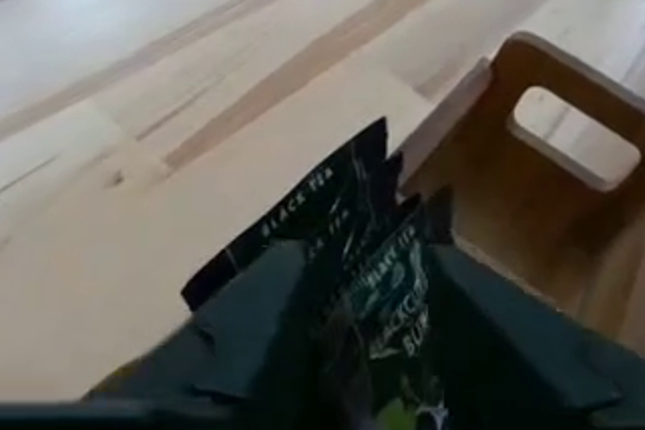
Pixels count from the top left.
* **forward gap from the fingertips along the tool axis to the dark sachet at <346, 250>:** 12mm.
